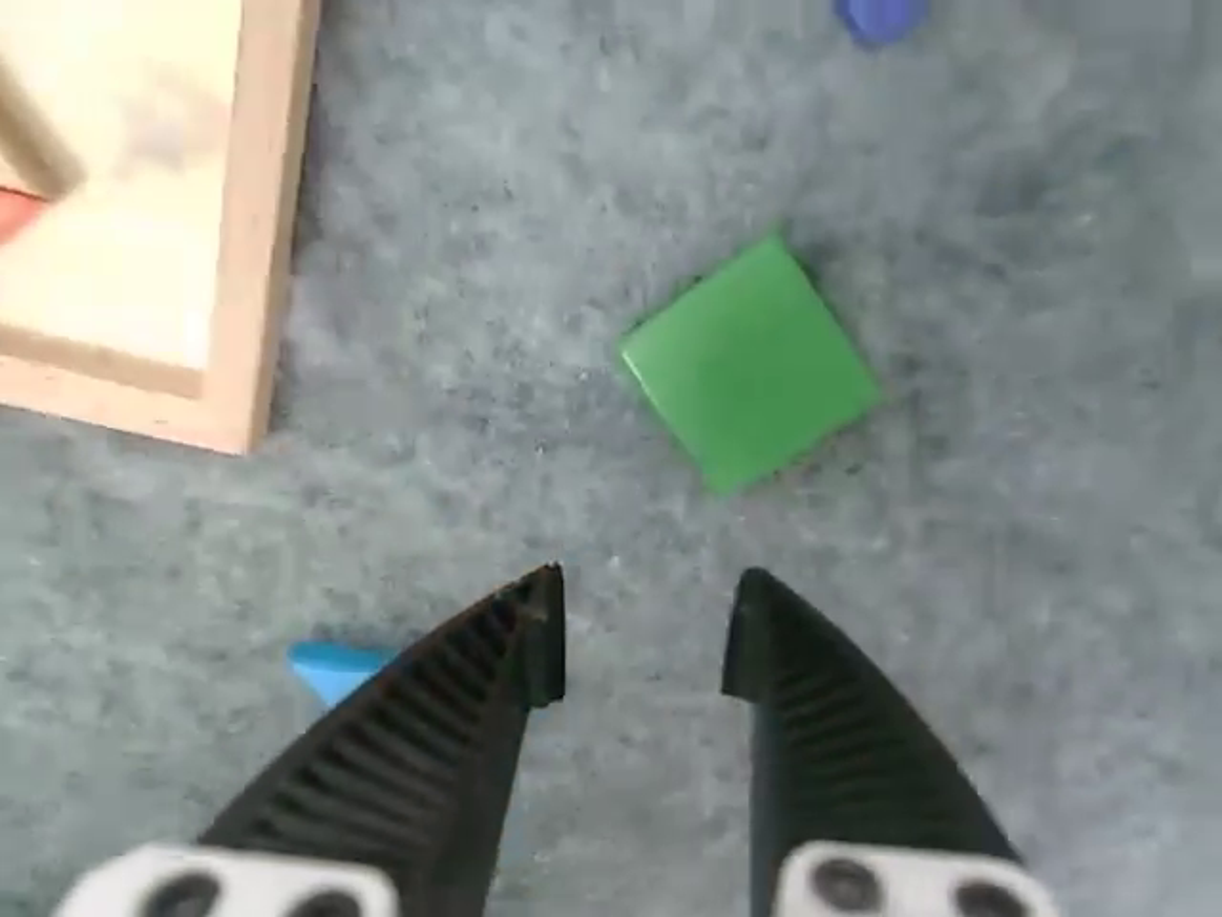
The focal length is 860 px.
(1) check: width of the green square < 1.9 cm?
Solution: no
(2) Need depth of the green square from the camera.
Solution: Somewhere near 15.5 cm.
